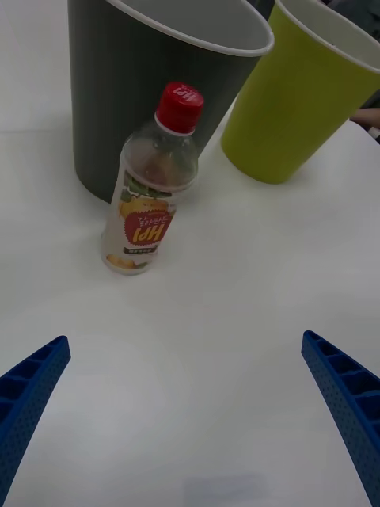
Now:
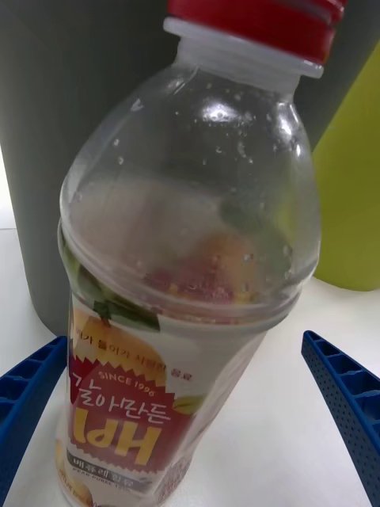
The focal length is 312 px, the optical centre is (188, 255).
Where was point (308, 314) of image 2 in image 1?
[232, 195]
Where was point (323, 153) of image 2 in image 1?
[254, 91]
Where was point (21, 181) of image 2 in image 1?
[91, 120]
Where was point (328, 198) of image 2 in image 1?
[254, 122]
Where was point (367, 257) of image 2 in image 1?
[274, 163]
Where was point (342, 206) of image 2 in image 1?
[261, 129]
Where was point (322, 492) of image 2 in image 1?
[216, 265]
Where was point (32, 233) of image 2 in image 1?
[91, 143]
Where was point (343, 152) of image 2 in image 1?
[265, 93]
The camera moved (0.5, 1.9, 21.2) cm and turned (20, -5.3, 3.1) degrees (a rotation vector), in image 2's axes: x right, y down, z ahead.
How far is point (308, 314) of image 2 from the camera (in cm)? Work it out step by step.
Match in image 1: (232, 195)
Lens distortion: small
Without the rotation = (232, 195) rotated by (-20, 5.3, -3.1) degrees = (261, 302)
Shift in x = 261 − 308 = -47 px
Pixels from centre = 261 − 188 = 73 px
Depth = (focal length × move right − pixels from centre × move ahead) / shift = (312 × 0.5 − 73 × 21.2) / (-47) = (156 − 1547.6) / (-47) = -1391.6 / (-47) = 29.6 cm
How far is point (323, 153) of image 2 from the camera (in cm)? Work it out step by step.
Match in image 1: (254, 91)
Lens distortion: small
Without the rotation = (254, 91) rotated by (-20, 5.3, -3.1) degrees = (271, 207)
Shift in y = 207 − 153 = 54 px
Pixels from centre = 207 − 255 = -48 px
Depth = (focal length × move down − pixels from centre × move ahead) / shift = (312 × 1.9 − (-48) × 21.2) / 54 = (592.8 − (-1017.6)) / 54 = 1610.4 / 54 = 29.8 cm
